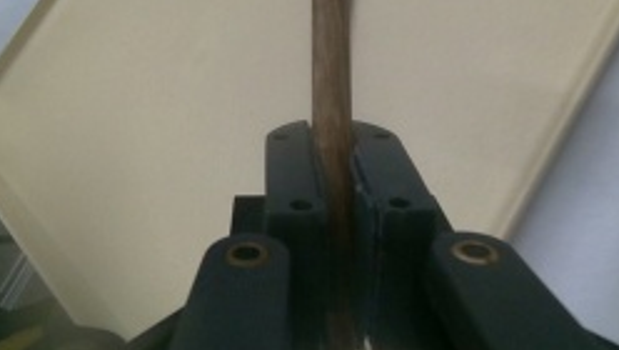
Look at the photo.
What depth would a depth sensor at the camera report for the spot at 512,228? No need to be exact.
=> around 17 cm
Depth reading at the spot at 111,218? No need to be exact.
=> around 27 cm
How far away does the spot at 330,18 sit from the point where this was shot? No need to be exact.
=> around 12 cm
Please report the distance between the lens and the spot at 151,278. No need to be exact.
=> around 24 cm
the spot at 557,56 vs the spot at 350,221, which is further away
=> the spot at 557,56
